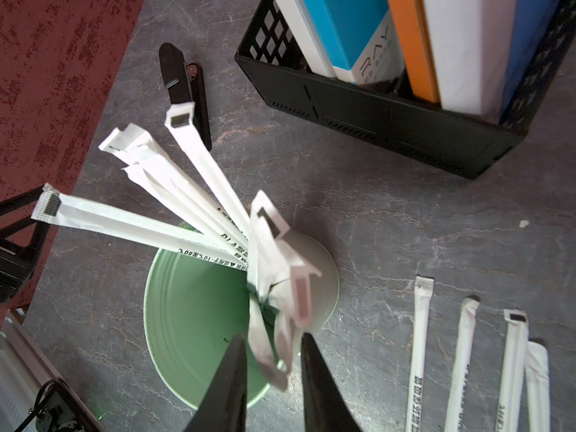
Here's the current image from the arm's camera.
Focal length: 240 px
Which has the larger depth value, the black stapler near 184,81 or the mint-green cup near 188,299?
The black stapler

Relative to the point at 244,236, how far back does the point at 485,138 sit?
About 2.6 cm

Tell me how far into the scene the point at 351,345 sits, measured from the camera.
About 25.4 cm

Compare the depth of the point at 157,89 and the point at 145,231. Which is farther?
The point at 157,89

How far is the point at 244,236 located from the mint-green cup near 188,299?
About 7.7 cm

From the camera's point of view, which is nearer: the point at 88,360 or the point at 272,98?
The point at 272,98

